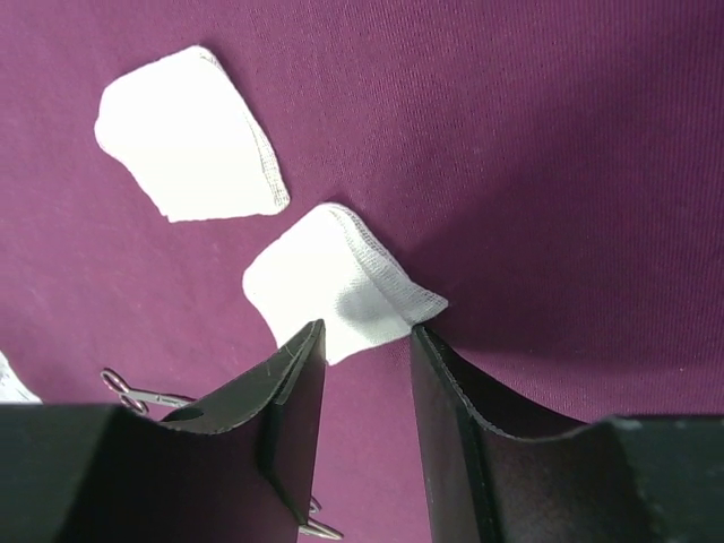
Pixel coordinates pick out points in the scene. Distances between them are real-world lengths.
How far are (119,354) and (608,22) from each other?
320 millimetres

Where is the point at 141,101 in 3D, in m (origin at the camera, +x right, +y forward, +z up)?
(-0.073, 0.141, 0.057)

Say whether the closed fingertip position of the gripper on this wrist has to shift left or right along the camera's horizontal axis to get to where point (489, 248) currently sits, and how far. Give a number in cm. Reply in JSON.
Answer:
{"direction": "right", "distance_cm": 3.2}

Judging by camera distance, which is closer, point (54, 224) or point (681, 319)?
point (681, 319)

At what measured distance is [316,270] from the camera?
14.8 cm

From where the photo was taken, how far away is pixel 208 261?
0.181 metres

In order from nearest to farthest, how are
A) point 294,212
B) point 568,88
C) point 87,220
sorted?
1. point 568,88
2. point 294,212
3. point 87,220

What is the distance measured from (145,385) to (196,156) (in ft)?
0.736

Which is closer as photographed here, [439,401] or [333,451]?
[439,401]

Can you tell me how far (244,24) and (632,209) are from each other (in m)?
0.102

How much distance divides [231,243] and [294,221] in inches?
1.43

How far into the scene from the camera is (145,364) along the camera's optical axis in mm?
285

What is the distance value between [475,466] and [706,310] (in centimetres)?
7.5

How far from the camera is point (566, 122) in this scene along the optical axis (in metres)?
0.090

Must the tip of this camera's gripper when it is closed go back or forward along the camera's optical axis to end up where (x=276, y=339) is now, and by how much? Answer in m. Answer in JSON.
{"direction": "forward", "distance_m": 0.035}

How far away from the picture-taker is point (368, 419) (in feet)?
0.636

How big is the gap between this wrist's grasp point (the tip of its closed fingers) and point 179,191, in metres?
0.085

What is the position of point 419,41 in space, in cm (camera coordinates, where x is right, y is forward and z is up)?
(1.0, 9.4, 5.1)

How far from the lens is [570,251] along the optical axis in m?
0.106

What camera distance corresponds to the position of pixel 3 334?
40.2cm

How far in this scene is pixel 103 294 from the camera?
0.251 meters

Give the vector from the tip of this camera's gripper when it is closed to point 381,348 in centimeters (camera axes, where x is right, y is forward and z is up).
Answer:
(0.5, 1.1, -0.7)

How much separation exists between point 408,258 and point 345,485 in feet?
0.565

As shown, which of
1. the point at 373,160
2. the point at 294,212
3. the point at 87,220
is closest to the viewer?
the point at 373,160

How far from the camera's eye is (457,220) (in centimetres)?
11.5

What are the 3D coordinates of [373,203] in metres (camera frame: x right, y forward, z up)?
(0.001, 0.124, 0.021)

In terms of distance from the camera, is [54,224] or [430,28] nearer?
[430,28]
